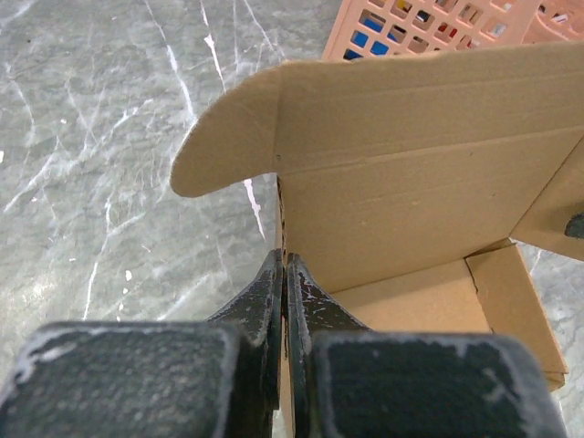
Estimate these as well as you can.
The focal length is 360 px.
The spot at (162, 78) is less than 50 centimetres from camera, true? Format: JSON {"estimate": true}
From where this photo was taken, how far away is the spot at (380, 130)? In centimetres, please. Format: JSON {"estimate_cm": 13.6}
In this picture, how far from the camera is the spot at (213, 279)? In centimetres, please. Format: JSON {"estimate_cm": 26.0}
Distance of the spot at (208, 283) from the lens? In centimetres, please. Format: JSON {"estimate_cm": 25.9}
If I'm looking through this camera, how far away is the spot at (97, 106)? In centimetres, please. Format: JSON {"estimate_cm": 29.4}
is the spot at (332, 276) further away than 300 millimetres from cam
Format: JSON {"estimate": false}
